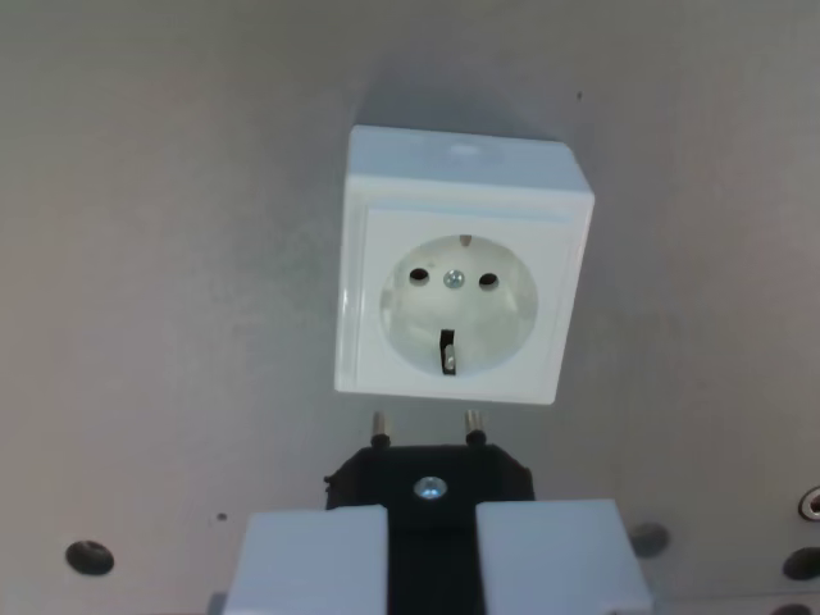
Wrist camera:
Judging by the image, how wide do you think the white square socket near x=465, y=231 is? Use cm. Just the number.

5.8

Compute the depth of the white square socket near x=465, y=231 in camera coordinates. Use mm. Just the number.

184

